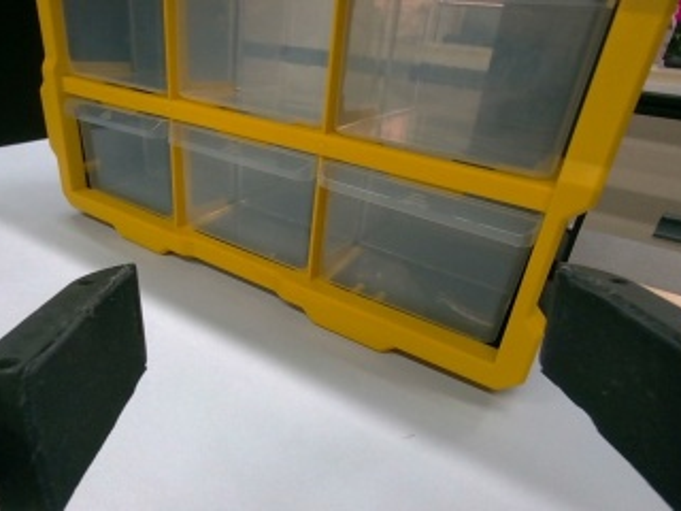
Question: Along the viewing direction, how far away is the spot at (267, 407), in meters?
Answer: 0.232 meters

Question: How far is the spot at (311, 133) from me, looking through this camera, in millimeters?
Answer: 255 millimeters

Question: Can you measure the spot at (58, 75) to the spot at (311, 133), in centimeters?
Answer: 23.4 centimeters

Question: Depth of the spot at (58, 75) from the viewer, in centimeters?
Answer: 34.2 centimeters

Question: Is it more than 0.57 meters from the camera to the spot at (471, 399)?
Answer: no

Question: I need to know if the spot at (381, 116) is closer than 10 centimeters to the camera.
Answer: no

